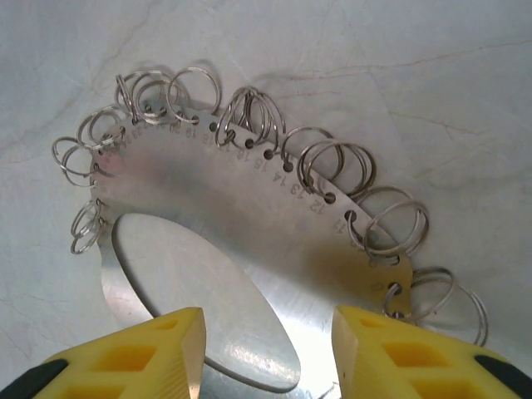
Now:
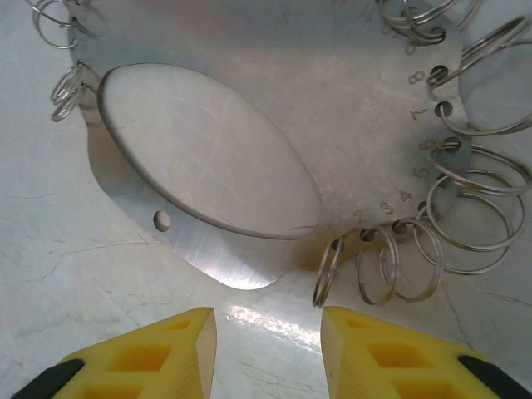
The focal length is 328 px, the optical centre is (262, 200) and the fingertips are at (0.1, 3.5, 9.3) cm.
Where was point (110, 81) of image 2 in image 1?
[124, 221]
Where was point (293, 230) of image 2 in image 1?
[281, 384]
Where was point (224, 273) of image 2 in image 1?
out of view
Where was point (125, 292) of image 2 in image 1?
out of view
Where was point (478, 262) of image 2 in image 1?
out of view
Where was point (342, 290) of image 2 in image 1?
out of view
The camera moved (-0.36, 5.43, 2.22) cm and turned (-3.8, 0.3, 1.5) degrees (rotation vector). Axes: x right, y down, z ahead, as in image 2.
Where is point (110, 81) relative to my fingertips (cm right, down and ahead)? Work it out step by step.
Same point in image 1: (124, 221)
Lens distortion: small
Corrected for the turn = (124, 221) rotated by (3.8, -0.3, -1.5) degrees = (123, 203)
Parallax in y = 203 - 81 = 122 px
Pixels from centre = 203 - 200 = 3 px
Depth = (focal length × move down - pixels from centre × move ahead) / parallax = (328 × 5.43 - 3 × 2.22) / 122 = (1781.04 - 6.66) / 122 = 1774.38 / 122 = 14.5 cm
Right of the camera = (x - centre x) × depth / focal length = (110 - 262) × 14.5 / 328 = -6.7 cm
Down from the camera = (y - centre y) × depth / focal length = (81 - 200) × 14.5 / 328 = -5.3 cm
Offset = (right, down, depth) - fingertips = (-6.7, -5.3, 14.5) - (0.1, 3.5, 9.3) = (-6.8, -8.8, 5.2) cm
Between the fingers? no
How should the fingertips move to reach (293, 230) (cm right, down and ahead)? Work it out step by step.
Same point in image 1: (281, 384)
Lens distortion: small
Corrected for the turn = (281, 384) rotated by (3.8, -0.3, -1.5) degrees = (283, 356)
Parallax in y = 356 - 230 = 126 px
Pixels from centre = 356 - 200 = 156 px
Depth = (focal length × move down - pixels from centre × move ahead) / parallax = (328 × 5.43 - 156 × 2.22) / 126 = (1781.04 - 346.32) / 126 = 1434.72 / 126 = 11.4 cm
Right of the camera = (x - centre x) × depth / focal length = (293 - 262) × 11.4 / 328 = 1.1 cm
Down from the camera = (y - centre y) × depth / focal length = (230 - 200) × 11.4 / 328 = 1.0 cm
Offset = (right, down, depth) - fingertips = (1.1, 1.0, 11.4) - (0.1, 3.5, 9.3) = (1.0, -2.5, 2.1) cm
Between the fingers? no
